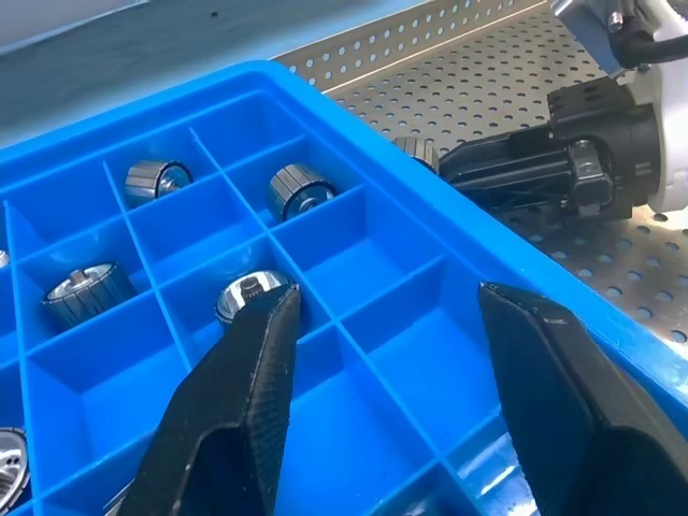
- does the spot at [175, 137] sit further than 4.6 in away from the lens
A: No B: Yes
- B
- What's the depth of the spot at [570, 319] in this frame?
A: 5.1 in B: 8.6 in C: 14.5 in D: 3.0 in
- D
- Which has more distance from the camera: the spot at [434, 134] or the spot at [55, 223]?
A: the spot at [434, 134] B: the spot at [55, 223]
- A
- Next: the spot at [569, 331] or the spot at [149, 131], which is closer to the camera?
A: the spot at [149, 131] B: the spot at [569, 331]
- B
